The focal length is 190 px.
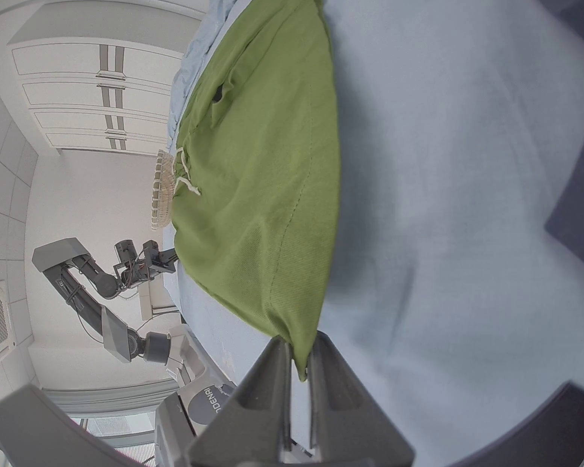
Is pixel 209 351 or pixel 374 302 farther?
pixel 209 351

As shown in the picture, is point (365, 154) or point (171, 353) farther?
point (171, 353)

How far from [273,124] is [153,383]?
4.01 meters

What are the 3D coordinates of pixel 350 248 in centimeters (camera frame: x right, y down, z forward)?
(2.8, 0.7, 9.2)

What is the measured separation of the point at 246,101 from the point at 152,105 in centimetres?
187.2

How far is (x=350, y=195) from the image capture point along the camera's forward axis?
9.2 cm

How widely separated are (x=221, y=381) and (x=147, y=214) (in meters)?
3.30

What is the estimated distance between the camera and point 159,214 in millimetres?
515

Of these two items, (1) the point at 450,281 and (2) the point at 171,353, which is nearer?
(1) the point at 450,281

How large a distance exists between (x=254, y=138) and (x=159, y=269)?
48.9cm

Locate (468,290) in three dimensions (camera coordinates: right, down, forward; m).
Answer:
(0.061, 0.020, 0.051)

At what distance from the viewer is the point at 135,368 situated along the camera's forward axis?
2162mm

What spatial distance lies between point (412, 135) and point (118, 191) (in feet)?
11.04

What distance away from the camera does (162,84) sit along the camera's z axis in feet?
3.61

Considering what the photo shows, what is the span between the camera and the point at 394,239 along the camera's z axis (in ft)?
0.24

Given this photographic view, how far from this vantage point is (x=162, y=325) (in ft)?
9.12

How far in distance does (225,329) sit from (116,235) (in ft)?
11.64

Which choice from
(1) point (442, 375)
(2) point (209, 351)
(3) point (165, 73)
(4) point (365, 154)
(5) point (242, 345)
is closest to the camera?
(1) point (442, 375)

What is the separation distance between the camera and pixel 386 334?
7.4 centimetres

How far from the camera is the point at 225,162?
203 mm

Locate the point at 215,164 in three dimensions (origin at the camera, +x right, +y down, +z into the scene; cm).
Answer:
(-9.3, -8.4, 22.0)

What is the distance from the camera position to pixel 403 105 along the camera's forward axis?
6.8cm

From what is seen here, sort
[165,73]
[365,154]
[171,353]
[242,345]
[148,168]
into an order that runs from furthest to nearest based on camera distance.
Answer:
[148,168] → [165,73] → [171,353] → [242,345] → [365,154]
